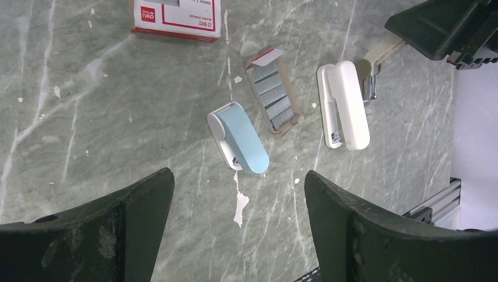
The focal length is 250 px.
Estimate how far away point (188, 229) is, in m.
0.235
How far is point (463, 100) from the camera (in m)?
0.598
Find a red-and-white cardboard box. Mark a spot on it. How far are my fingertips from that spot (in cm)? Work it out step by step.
Where the fingertips would meet: at (237, 172), depth ~ 14.9 cm
Red-and-white cardboard box: at (184, 19), depth ~ 19.7 cm
Forward = object depth - fingertip depth = 19.7 - 14.9 = 4.8 cm
Right of the fingertips ~ -4.4 cm
Down from the fingertips ~ -11.4 cm
Distance = sqrt(forward**2 + right**2 + down**2) = sqrt(4.8**2 + (-4.4)**2 + (-11.4)**2) = 13.1 cm
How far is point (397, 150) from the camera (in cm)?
44.3
